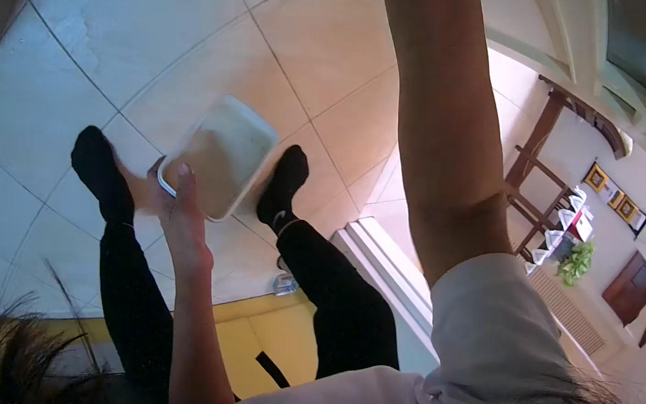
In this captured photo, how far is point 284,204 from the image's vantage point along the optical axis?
762 millimetres

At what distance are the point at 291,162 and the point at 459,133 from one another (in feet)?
1.932

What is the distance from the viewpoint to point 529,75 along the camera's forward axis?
3.642 feet

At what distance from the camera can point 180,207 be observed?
253mm

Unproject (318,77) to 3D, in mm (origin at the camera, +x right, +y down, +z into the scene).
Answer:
(-10, -290, 618)

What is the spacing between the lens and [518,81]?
111.0 centimetres

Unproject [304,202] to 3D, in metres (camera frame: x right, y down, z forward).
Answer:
(-0.055, 0.003, 0.834)

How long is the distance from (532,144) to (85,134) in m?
2.444

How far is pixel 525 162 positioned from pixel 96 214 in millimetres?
2459

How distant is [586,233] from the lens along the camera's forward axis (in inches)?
45.01

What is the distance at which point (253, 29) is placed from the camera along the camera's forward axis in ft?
1.489

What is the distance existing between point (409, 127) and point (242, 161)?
0.742 feet

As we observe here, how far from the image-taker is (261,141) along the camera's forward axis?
1.127 ft

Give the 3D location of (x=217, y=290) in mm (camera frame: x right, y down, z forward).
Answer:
(-410, 352, 1011)

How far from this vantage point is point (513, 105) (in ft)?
4.097

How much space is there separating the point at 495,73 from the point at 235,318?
4.852ft

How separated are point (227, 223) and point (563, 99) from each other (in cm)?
233.2

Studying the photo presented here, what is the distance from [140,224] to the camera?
1.687ft
